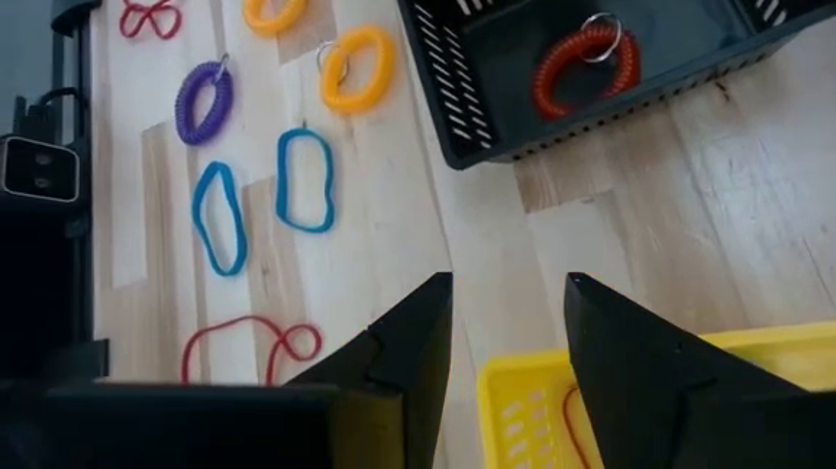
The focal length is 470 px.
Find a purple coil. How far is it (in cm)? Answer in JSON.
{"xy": [210, 73], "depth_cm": 32.7}
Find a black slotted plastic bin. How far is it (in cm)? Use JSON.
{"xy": [713, 5], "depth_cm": 21.9}
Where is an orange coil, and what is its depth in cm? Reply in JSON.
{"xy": [587, 41], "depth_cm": 23.1}
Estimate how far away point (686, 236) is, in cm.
20.7
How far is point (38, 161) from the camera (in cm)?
33.0
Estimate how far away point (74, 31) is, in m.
0.404
